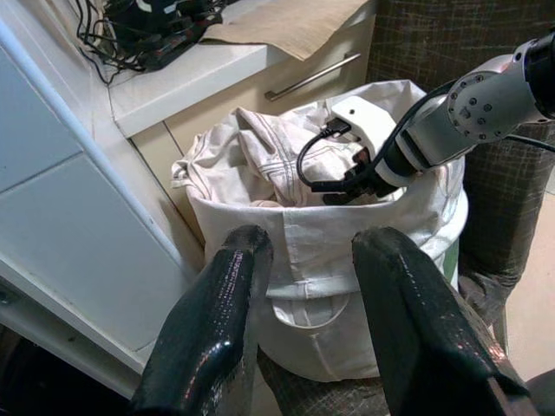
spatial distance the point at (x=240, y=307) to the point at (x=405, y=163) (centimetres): 29.3
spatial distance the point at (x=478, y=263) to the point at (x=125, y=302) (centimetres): 50.3
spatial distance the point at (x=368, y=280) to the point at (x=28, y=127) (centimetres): 30.2
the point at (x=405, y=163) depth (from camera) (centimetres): 32.4
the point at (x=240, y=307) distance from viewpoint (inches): 2.6
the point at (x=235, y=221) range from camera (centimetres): 35.9
